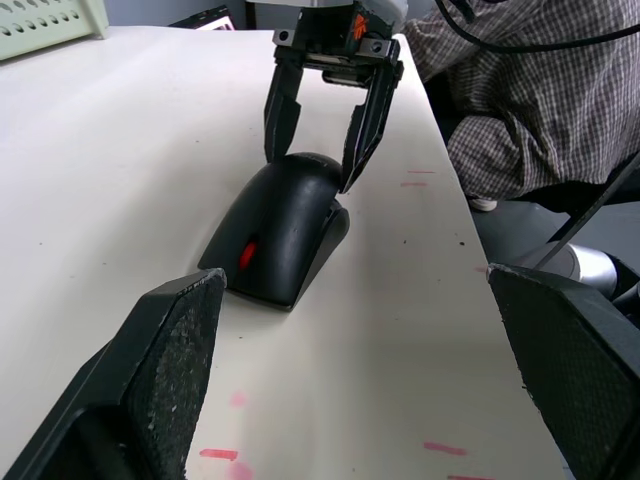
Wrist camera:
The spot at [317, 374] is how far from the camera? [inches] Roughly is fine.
It's 7 in away.
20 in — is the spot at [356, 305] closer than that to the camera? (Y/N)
Y
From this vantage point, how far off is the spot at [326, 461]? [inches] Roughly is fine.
Approximately 6 in.
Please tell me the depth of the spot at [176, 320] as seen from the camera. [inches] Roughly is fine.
Estimated at 3 in.
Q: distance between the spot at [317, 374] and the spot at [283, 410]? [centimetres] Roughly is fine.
That's roughly 2 cm.
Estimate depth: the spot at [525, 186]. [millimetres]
I'd say 826 mm.
